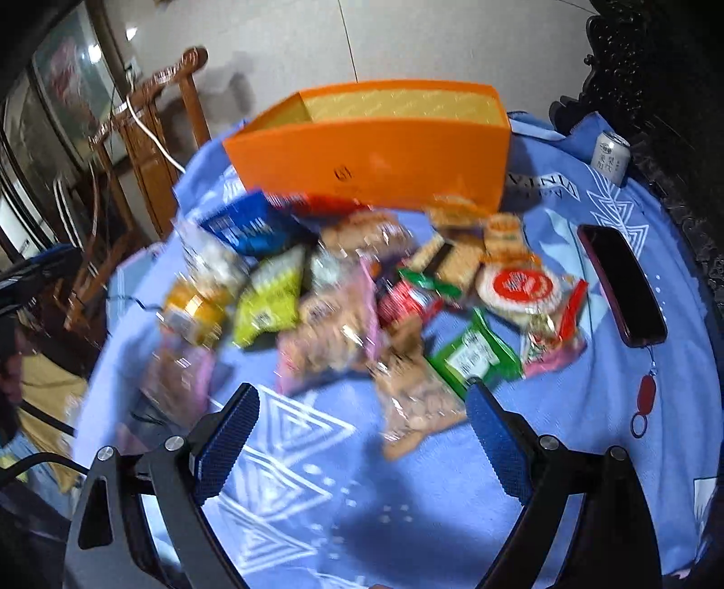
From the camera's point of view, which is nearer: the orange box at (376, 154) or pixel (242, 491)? Pixel (242, 491).
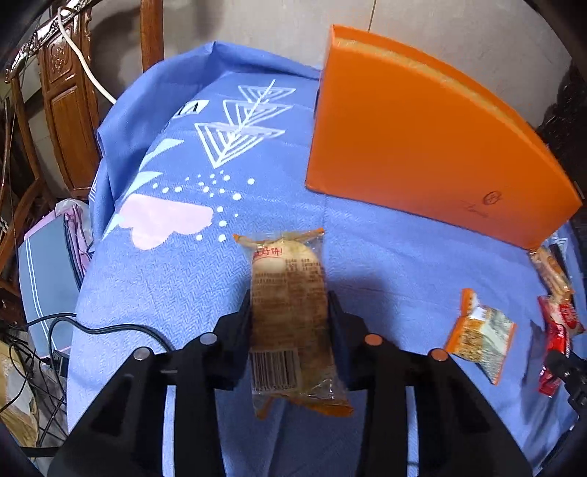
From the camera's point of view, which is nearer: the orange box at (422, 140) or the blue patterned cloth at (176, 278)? The orange box.
